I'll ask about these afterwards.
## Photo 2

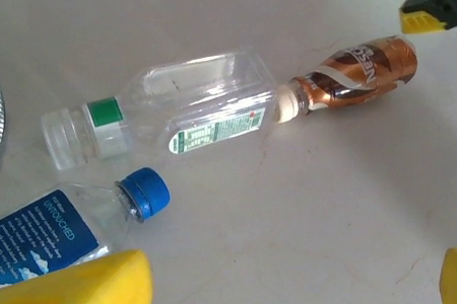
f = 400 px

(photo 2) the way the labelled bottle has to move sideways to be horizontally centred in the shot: left.
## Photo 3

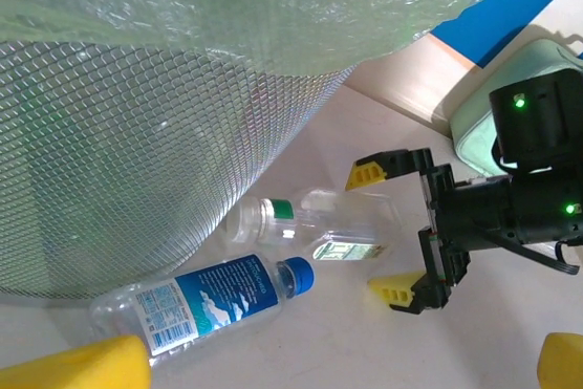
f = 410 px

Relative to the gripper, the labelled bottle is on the left.
